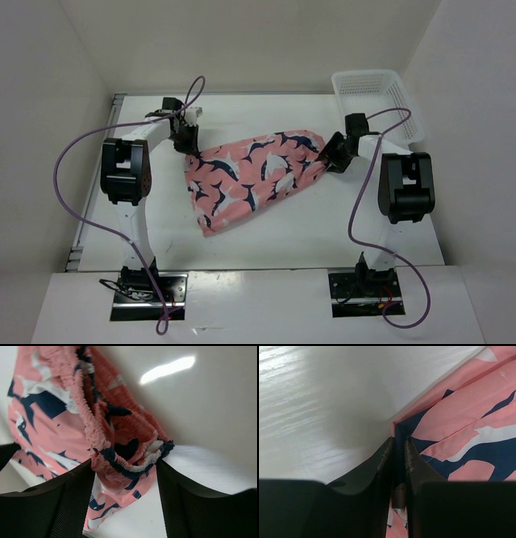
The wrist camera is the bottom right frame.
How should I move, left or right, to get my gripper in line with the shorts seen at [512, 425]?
right

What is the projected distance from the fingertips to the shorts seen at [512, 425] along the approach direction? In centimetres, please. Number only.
1.2

